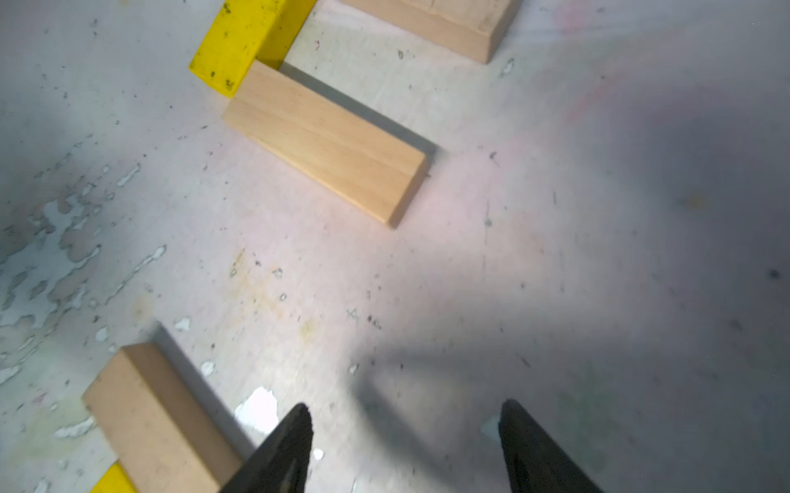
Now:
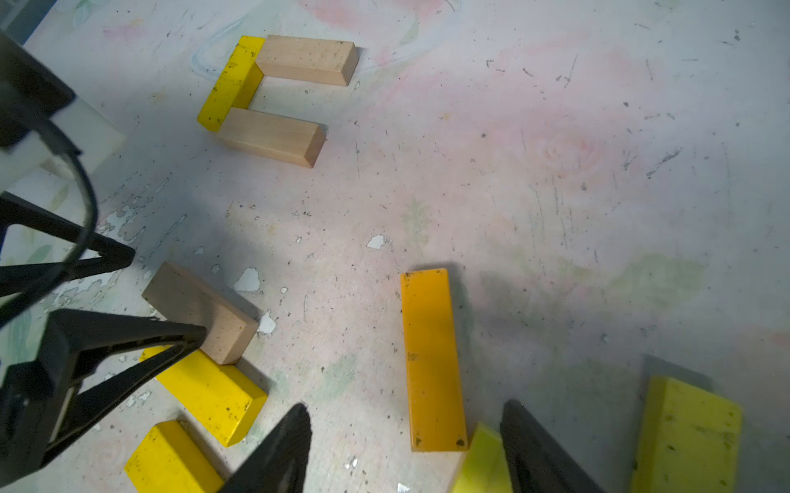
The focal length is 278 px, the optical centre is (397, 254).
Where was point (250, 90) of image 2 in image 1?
[292, 25]
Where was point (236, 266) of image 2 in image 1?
[242, 376]
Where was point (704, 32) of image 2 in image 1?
out of view
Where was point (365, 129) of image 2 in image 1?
[509, 177]
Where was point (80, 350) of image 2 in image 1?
moved
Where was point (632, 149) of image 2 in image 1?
out of view
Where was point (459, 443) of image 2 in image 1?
out of view
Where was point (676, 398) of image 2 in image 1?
out of view
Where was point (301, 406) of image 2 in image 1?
on the gripper
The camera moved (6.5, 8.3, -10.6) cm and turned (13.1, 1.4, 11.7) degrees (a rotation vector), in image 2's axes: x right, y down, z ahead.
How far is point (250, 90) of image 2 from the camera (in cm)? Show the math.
In image 1: (292, 25)
Lens distortion: small, but non-square pixels can throw off triangulation
Depth ~ 25.6 cm
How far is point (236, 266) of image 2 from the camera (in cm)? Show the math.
In image 1: (242, 376)
Lens distortion: small, but non-square pixels can throw off triangulation
Depth ~ 21.3 cm
